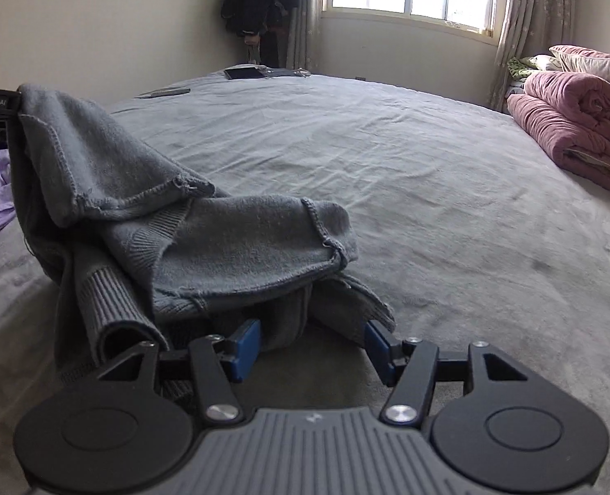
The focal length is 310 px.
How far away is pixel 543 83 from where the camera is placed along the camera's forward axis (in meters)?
0.68

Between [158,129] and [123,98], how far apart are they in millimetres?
1345

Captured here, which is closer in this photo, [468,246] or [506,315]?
[506,315]

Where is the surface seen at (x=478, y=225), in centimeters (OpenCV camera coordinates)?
(20.5, -2.7, 32.1)

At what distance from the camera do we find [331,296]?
6.58 inches

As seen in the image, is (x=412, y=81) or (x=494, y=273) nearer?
(x=494, y=273)

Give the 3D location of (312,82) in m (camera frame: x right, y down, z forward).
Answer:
(0.030, -0.692, 1.150)

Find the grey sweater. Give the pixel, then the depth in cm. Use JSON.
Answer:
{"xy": [212, 233], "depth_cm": 16.0}

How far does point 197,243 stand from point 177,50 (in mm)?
2210

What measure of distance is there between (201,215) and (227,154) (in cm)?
32.3

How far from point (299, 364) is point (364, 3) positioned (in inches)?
108.30

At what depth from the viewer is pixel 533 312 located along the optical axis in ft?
0.71

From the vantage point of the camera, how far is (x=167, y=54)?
1.61m

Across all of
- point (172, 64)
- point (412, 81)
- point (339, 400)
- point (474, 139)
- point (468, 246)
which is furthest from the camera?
point (412, 81)

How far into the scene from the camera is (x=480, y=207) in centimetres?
35.8

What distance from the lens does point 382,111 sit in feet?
2.46

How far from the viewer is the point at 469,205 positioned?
36.0 cm

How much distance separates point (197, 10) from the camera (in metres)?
1.63
